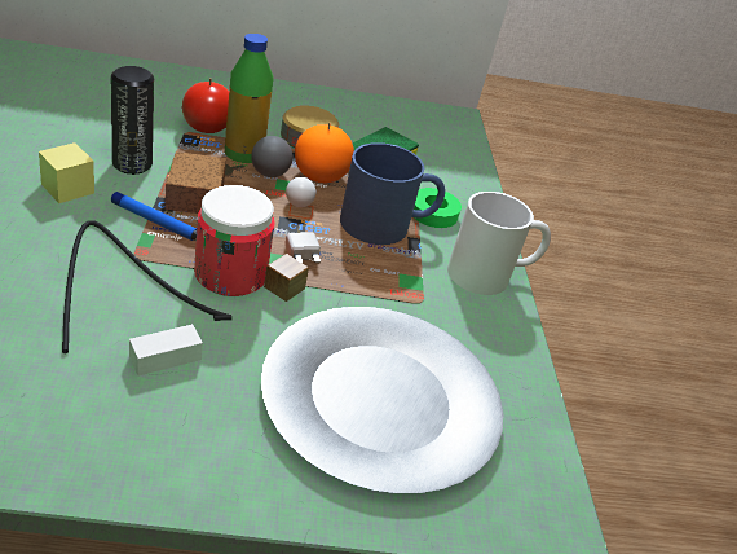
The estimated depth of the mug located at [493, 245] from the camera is 91.1 cm.
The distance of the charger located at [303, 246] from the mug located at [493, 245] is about 22.2 cm.
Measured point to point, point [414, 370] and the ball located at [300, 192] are 30.1 cm apart.
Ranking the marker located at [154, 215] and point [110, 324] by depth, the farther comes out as the marker located at [154, 215].
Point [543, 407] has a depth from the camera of 82.9 cm.
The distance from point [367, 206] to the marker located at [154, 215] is 26.1 cm.
